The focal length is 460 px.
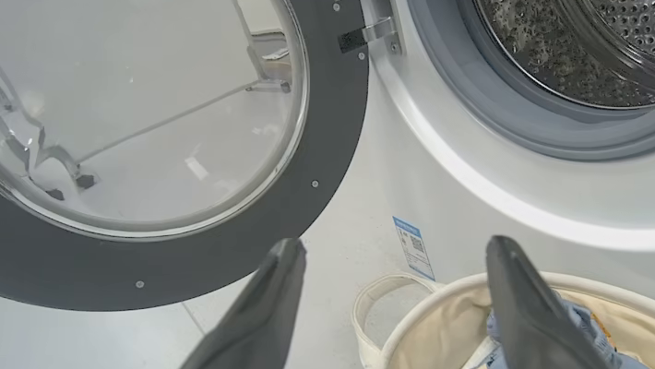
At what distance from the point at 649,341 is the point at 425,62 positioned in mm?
361

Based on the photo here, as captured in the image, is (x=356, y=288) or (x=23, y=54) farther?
(x=356, y=288)

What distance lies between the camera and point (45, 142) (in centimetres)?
41.5

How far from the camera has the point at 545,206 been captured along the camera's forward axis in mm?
458

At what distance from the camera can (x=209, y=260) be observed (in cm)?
51.4

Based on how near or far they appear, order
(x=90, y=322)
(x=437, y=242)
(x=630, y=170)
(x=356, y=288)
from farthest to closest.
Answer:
(x=90, y=322) > (x=356, y=288) > (x=437, y=242) > (x=630, y=170)

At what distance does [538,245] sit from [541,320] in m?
0.44

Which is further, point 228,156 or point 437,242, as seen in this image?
point 437,242

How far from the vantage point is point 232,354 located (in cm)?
7.7

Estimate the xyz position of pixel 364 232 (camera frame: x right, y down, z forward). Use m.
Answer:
(0.081, 0.105, 1.011)

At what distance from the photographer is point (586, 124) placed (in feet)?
1.33

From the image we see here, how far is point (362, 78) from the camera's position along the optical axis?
1.716ft

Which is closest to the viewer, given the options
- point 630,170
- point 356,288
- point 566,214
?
point 630,170

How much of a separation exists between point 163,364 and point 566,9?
873 mm

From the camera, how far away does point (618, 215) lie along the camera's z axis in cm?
38.4

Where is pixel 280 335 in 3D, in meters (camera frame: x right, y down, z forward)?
(-0.009, 0.028, 0.088)

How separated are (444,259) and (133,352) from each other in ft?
2.06

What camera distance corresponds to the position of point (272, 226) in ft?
1.74

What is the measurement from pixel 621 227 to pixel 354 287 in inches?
21.58

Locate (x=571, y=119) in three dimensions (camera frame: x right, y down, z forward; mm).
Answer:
(244, -66, 429)

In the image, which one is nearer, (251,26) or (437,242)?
(251,26)

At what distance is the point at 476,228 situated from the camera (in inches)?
21.86

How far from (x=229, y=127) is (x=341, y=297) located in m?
0.48
